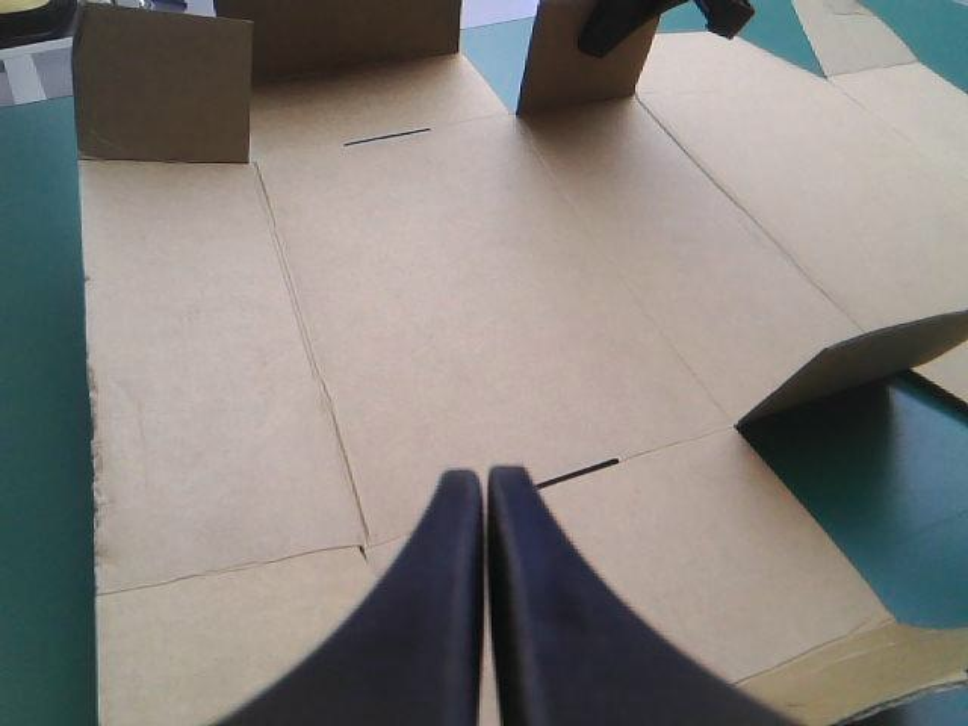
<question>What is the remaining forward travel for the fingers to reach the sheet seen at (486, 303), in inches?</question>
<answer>12.2in more.</answer>
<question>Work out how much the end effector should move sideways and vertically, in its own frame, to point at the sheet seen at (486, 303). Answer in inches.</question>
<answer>You'd move 0.2in right and 2.7in down.</answer>
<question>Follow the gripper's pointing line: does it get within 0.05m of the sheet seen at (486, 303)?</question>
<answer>No</answer>
